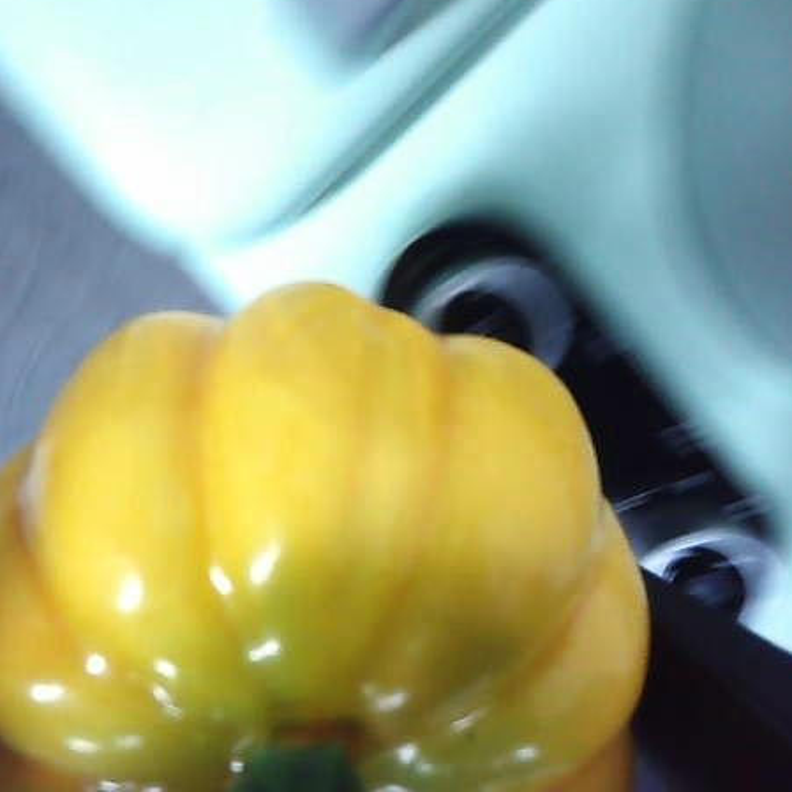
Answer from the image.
<question>Estimate the distance between the fingertips and the yellow pumpkin at <302, 519>. Give it in centimeters.</question>
<answer>The gap is 5.5 cm.</answer>
